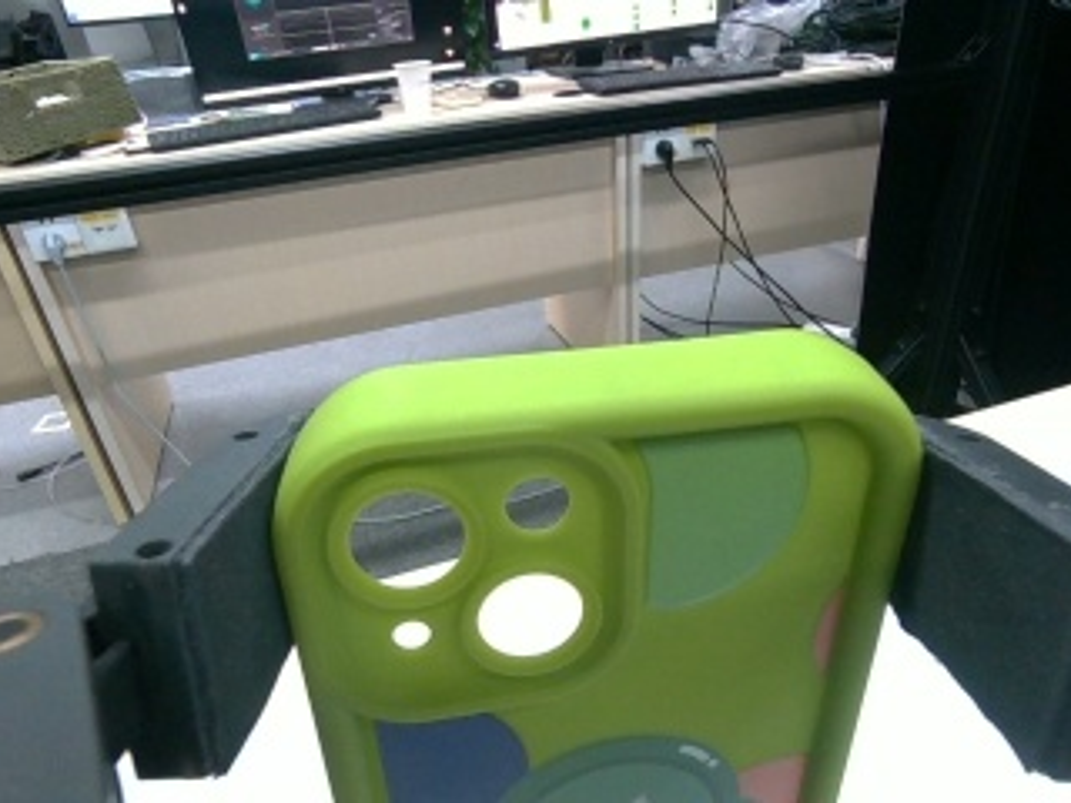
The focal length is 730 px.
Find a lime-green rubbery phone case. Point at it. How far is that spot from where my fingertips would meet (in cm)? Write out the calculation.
Where the fingertips would meet: pixel (595, 450), depth ≈ 11.4 cm
Lime-green rubbery phone case: pixel (657, 684), depth ≈ 9.4 cm
Ahead = object depth - fingertip depth = 9.4 - 11.4 = -2.0 cm
Right of the fingertips ≈ 0.6 cm
Down from the fingertips ≈ 2.9 cm
Straight-line distance = √(ahead² + right² + down²) = √((-2.0)² + 0.6² + 2.9²) = 3.6 cm
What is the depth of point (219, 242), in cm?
139.8
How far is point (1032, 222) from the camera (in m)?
1.239
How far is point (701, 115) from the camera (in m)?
1.090
